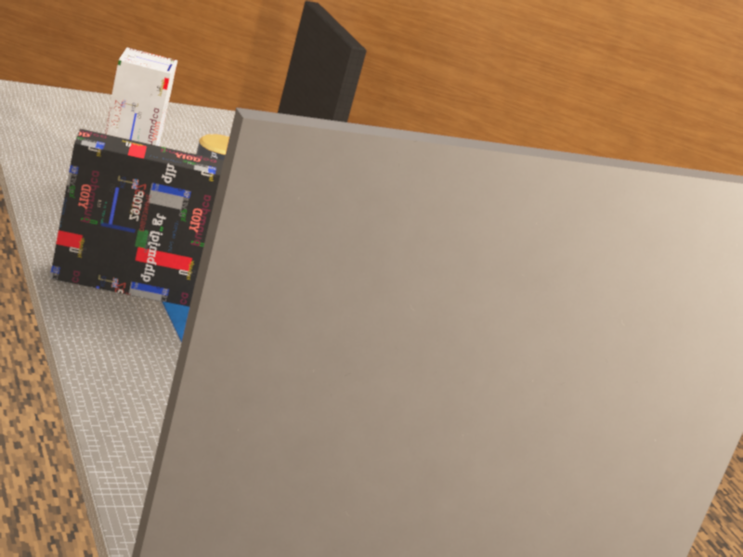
Input: How much farther away does the surface at x=56, y=252 sit than the surface at x=408, y=353?
Options: 0.16 metres | 0.30 metres | 0.57 metres | 0.08 metres
Output: 0.57 metres
Input: From this vantage point, how far off is the surface at x=44, y=434?
Options: 1.62 metres | 9.99 metres | 2.98 metres | 5.45 metres
Output: 2.98 metres
Input: What is the depth value of the surface at x=183, y=267?
Options: 0.46 metres | 1.66 metres | 0.87 metres
Output: 1.66 metres
Input: Range to the surface at x=174, y=167?
Options: 6.44 metres | 12.92 metres | 1.60 metres | 3.22 metres
Output: 1.60 metres
Input: Where along the depth axis is the surface at x=84, y=172, counting from the camera?
Options: 1.60 metres | 2.36 metres | 0.73 metres | 1.08 metres
Output: 1.60 metres
Input: Range to the surface at x=124, y=269?
Options: 2.44 metres | 3.60 metres | 1.66 metres | 5.31 metres
Output: 1.66 metres
